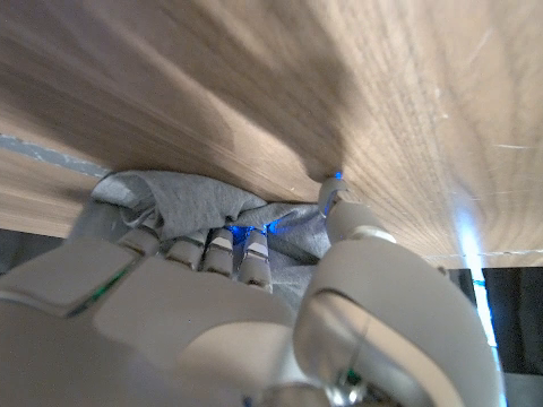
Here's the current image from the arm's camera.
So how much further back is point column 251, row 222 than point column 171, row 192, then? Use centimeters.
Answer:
2.7 centimeters
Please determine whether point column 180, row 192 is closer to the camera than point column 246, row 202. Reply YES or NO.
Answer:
YES
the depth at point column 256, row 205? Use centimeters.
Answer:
13.3 centimeters
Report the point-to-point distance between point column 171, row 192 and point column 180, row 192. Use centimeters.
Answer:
0.4 centimeters
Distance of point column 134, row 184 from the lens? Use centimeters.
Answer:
10.5 centimeters
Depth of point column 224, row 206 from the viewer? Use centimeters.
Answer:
11.9 centimeters
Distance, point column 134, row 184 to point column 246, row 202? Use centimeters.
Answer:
5.4 centimeters
